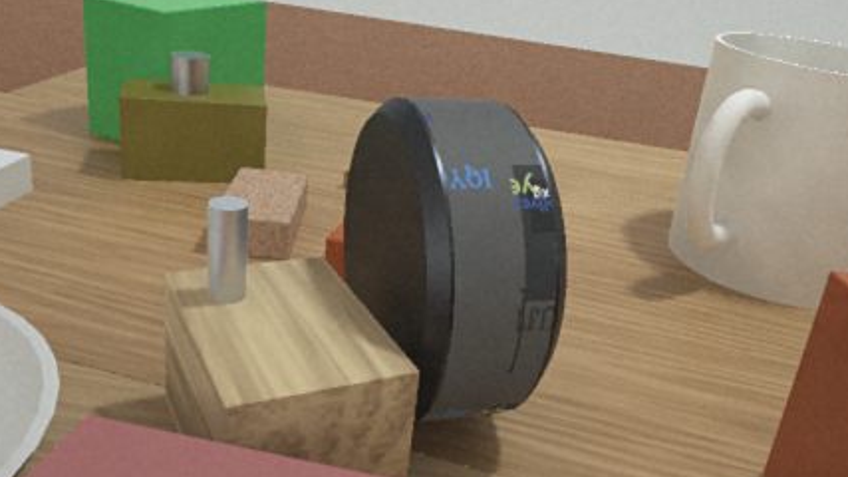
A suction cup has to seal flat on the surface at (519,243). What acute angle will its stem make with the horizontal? About 30 degrees.
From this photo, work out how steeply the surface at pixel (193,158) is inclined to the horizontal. About 90 degrees.
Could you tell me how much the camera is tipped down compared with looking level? About 23 degrees.
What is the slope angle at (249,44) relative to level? About 90 degrees.
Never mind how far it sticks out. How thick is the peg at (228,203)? About 0.4 inches.
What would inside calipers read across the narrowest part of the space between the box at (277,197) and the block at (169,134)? About 0.9 inches.
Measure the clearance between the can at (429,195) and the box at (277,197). About 2.0 inches.
